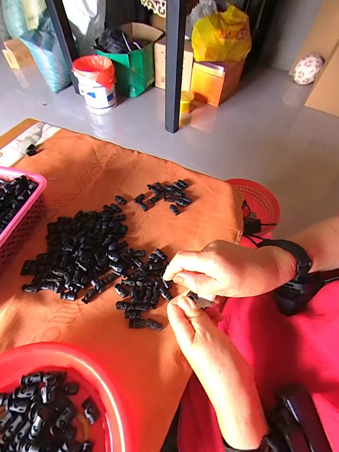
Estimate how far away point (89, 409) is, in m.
0.265
